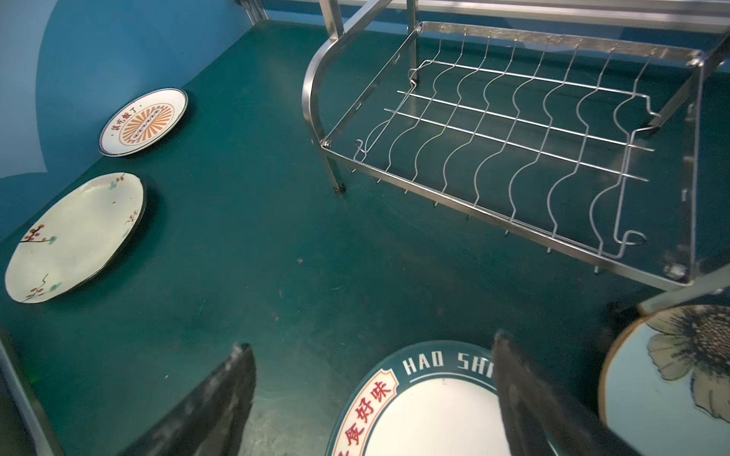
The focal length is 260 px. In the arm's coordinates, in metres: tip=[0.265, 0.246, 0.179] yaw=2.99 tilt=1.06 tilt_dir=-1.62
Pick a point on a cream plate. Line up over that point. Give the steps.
Cream plate: at (422, 407)
Spot straight below the gripper: (397, 381)
Gap right in the image ≈ 0.020 m
Gap up in the image ≈ -0.017 m
Image right, in the arm's axes = (cos(yaw), sin(yaw)) = (cos(2.99), sin(2.99)) = (-0.989, 0.151)
Image up, in the arm's axes = (-sin(yaw), cos(yaw)) = (-0.151, -0.989)
Move = gap right × image right + gap up × image up = 0.020 × (-0.989, 0.151) + (-0.017) × (-0.151, -0.989) = (-0.017, 0.020) m
New position = tip + move = (0.265, 0.246) + (-0.017, 0.020) = (0.248, 0.266) m
Distance to move = √((-0.017)² + 0.020²) = 0.026 m
Already lined up (within 0.02 m)? 0.026 ≥ 0.02, so no
